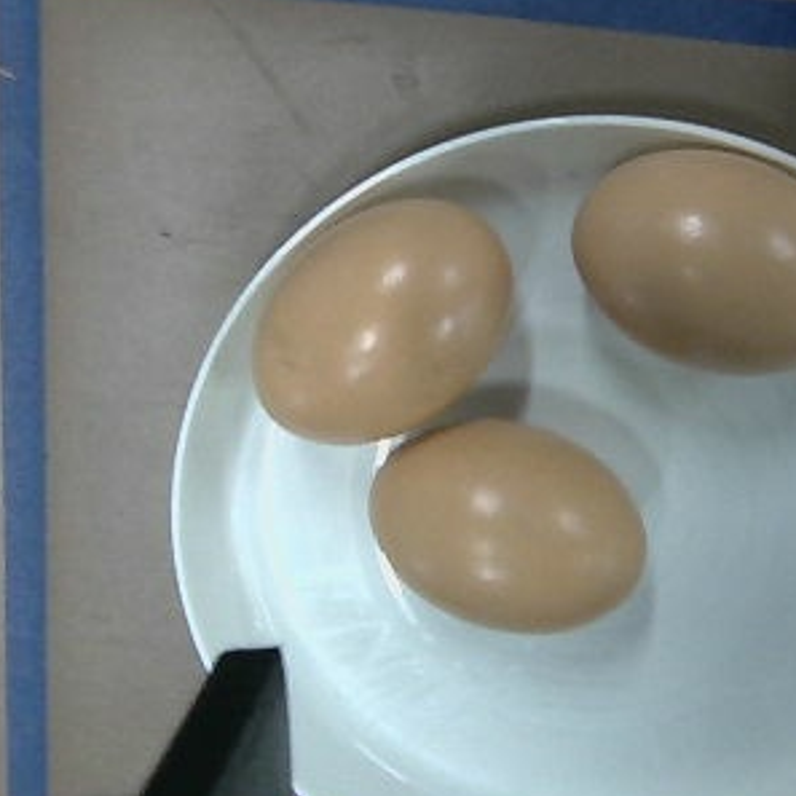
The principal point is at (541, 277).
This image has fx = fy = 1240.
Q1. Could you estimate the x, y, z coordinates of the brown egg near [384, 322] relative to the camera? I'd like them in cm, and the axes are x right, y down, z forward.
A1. (-3.0, 0.9, 23.4)

